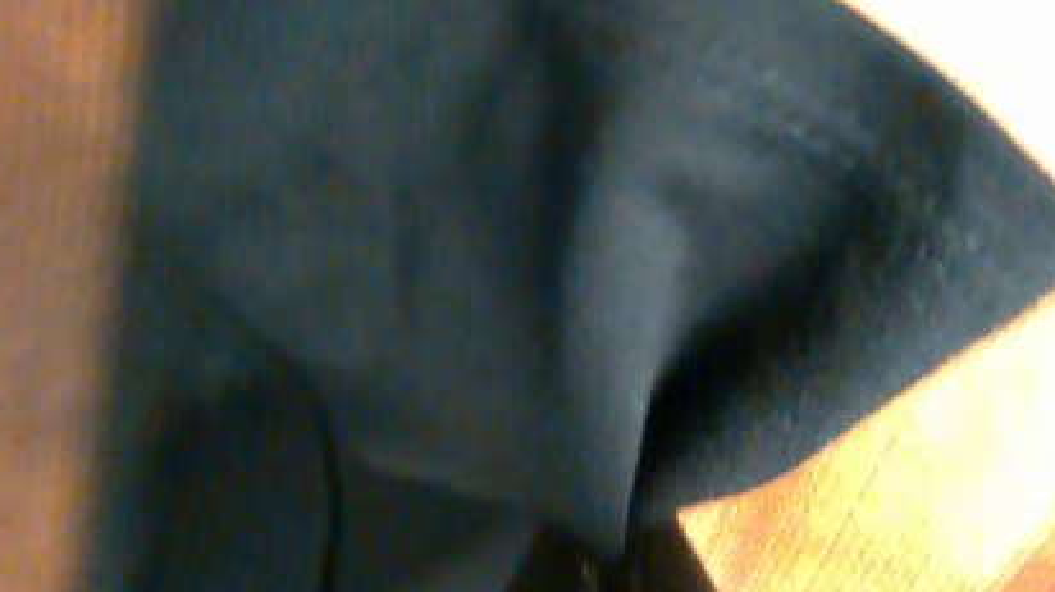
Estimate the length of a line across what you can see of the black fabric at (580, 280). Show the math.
True size ≈ 14.4 cm
Edges: (131, 227), (991, 330)
Apparent size = sqrt((991 - 131)^2 + (330 - 227)^2) = 866 px
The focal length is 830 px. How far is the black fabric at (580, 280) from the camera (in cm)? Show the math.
Depth = focal length * true size / apparent size = 830 * 14.4 / 866 = 13.8 cm
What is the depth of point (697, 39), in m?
0.118
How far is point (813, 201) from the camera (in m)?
0.129
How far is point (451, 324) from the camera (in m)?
0.141
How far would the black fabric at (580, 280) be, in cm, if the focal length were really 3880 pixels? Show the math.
Depth = focal length * true size / apparent size = 3880 * 14.4 / 866 = 64.5 cm
